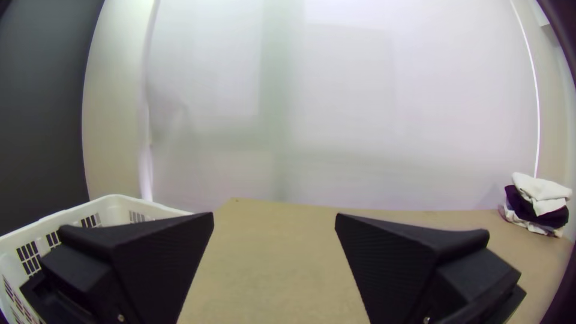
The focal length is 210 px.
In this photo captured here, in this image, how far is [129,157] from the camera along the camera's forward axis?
2.341 feet

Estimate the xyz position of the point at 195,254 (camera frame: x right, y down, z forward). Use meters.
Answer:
(-0.036, 0.041, 0.084)

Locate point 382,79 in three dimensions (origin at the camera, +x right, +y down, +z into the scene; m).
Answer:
(0.335, -0.266, 0.534)

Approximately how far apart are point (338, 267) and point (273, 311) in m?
0.14

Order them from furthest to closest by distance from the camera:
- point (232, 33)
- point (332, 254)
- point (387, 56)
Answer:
point (232, 33) > point (387, 56) > point (332, 254)

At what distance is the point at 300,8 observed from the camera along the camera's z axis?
0.52 m

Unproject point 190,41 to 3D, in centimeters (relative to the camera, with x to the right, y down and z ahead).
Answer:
(-29.4, -44.1, 59.3)

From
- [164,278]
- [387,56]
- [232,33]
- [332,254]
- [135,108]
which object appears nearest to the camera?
[164,278]

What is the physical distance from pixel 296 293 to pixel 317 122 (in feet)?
1.59

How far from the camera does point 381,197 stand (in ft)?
1.95

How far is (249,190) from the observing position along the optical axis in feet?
2.21

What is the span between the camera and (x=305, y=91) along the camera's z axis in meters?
0.59

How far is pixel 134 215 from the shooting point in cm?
53.1

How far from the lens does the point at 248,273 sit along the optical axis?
28.0cm

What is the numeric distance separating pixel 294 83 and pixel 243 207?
1.271 feet

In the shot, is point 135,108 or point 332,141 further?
point 135,108

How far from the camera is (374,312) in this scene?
6.3 centimetres

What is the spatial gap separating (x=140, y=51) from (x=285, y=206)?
31.77 inches

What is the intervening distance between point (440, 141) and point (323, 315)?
0.65 meters

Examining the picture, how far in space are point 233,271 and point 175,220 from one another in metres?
0.25

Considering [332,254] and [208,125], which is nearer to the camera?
[332,254]

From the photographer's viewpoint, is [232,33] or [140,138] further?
[140,138]

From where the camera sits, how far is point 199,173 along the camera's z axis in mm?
686
